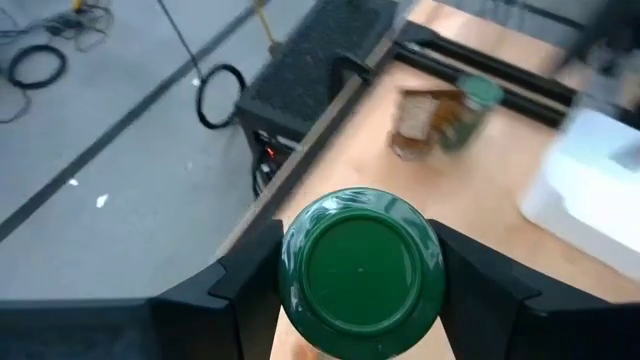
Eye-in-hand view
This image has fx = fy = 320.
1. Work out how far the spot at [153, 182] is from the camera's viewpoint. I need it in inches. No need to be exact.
54 inches.
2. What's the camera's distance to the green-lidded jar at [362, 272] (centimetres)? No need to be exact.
8 centimetres.
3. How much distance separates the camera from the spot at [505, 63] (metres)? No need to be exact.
0.52 metres.
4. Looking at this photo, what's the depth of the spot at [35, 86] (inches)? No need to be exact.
63 inches.
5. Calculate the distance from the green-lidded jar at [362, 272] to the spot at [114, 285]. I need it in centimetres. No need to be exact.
140 centimetres.
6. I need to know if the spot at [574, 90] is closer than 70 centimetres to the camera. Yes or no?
Yes.
